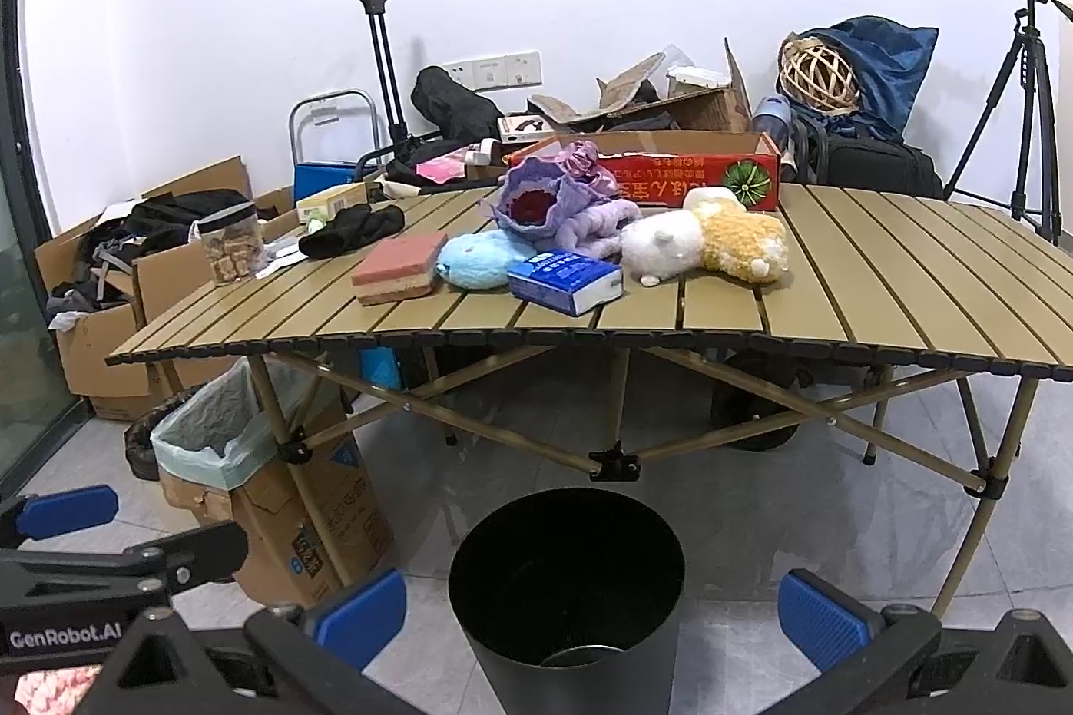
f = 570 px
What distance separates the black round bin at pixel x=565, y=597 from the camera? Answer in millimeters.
Roughly 667 millimeters from the viewpoint.
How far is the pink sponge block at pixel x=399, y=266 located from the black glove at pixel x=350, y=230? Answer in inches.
Somewhere around 9 inches.
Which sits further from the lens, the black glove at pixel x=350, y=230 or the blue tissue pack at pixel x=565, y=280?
The black glove is the more distant one.
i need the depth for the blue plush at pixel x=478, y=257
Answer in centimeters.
The blue plush at pixel x=478, y=257 sits about 45 centimeters away.
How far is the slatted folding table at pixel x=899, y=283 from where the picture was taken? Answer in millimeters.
444 millimeters.
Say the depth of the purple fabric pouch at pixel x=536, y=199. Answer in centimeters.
Looks like 45 centimeters.
